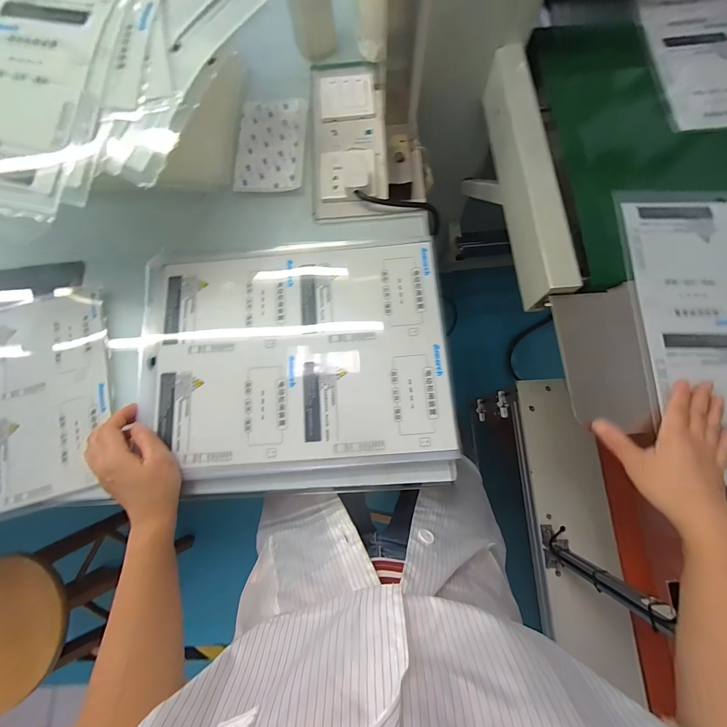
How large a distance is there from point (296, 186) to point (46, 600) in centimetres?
117.5

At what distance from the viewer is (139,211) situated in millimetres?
463

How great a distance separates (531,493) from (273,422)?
0.572 m

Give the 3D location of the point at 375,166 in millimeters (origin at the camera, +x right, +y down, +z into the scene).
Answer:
(19, -309, 508)

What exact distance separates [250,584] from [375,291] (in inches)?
15.85

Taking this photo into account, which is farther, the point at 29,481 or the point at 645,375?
the point at 29,481

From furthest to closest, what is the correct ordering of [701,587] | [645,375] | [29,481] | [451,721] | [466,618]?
[29,481] > [645,375] > [701,587] > [466,618] > [451,721]

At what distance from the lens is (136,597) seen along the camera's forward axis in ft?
1.128

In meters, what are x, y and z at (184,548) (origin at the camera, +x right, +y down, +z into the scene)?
(-0.654, 0.678, 1.190)

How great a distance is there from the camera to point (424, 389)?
394mm

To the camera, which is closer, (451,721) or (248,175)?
(451,721)

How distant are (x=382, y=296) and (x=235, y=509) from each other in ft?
4.144

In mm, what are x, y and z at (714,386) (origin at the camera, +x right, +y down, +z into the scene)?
(419, 28, 388)

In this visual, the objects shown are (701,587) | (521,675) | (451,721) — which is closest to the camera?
(451,721)

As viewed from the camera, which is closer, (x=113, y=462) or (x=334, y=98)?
(x=113, y=462)

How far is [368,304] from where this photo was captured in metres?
0.424

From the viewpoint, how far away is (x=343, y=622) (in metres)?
0.260

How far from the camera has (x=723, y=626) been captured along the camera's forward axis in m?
0.279

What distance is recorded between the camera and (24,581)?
78.4cm

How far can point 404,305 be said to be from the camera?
420 mm

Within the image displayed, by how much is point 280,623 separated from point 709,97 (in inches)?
34.87

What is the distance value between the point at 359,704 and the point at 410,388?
0.271 meters

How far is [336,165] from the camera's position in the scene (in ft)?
1.612
